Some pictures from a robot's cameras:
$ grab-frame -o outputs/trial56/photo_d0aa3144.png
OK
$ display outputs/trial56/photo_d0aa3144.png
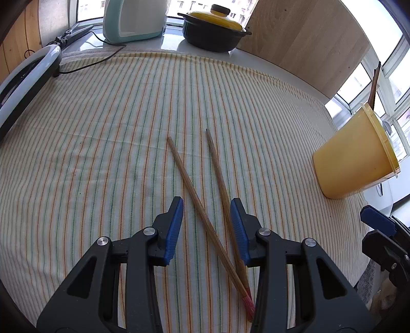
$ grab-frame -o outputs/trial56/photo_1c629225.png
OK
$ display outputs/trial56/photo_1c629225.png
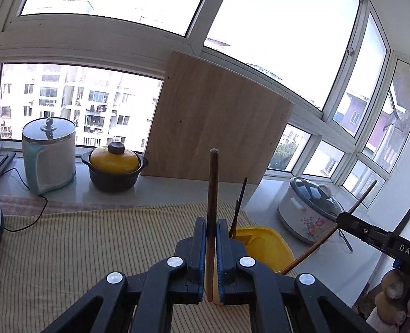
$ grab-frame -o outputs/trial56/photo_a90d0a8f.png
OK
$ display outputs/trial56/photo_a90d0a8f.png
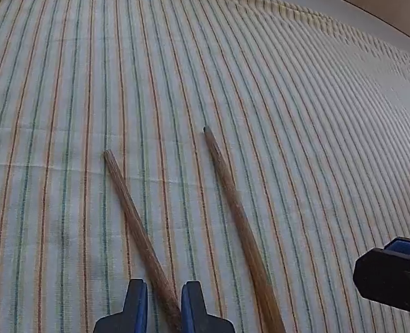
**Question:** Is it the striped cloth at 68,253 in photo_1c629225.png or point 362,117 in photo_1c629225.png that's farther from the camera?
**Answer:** point 362,117 in photo_1c629225.png

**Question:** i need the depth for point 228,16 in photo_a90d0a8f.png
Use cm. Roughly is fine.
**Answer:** 28 cm

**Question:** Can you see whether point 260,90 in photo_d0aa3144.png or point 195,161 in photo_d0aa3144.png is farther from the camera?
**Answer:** point 260,90 in photo_d0aa3144.png

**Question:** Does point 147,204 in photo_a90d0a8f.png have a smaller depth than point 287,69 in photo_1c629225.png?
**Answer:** yep

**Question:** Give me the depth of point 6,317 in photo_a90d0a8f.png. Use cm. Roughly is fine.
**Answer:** 10 cm

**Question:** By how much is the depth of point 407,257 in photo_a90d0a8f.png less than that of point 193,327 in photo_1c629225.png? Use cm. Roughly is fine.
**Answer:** 16 cm

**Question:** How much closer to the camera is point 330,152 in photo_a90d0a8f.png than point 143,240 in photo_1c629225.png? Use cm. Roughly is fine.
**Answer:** 19 cm

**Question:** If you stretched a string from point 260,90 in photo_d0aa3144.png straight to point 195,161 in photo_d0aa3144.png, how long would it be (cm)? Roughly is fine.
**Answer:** 21 cm

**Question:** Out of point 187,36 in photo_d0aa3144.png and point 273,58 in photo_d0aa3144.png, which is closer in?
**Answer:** point 187,36 in photo_d0aa3144.png

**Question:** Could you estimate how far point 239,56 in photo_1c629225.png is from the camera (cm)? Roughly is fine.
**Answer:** 66 cm

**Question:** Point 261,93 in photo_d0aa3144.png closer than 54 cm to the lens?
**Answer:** yep

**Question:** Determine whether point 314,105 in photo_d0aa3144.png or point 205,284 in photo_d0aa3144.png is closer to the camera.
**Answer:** point 205,284 in photo_d0aa3144.png

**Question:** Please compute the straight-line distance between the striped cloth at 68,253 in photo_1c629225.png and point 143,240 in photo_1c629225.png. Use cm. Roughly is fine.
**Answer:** 18 cm

